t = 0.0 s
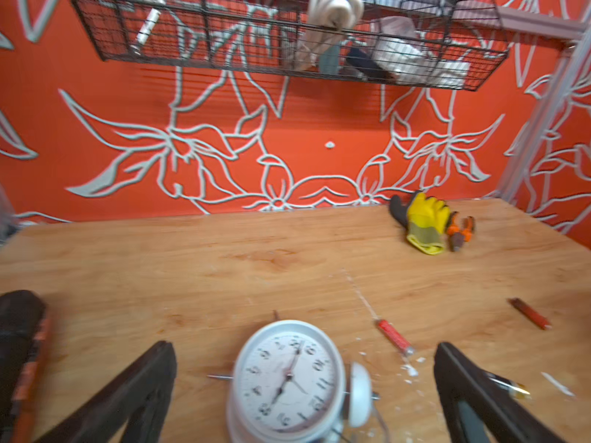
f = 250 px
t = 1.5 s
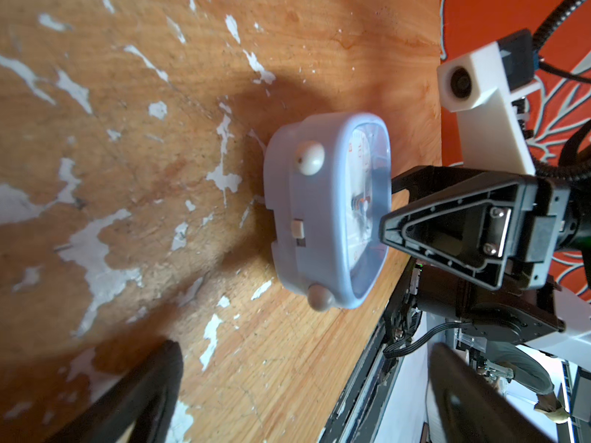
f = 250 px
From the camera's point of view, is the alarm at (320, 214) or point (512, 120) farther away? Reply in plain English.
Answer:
Between point (512, 120) and the alarm at (320, 214), the more distant from the lens is point (512, 120).
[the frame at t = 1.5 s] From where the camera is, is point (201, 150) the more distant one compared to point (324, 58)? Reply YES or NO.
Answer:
NO
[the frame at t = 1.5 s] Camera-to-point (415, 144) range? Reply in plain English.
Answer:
From the lens, point (415, 144) is about 34.0 centimetres away.
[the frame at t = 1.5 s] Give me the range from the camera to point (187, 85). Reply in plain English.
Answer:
In camera coordinates, point (187, 85) has a depth of 9.7 centimetres.
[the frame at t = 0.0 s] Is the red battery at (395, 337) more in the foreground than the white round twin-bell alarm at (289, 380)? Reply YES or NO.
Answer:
NO
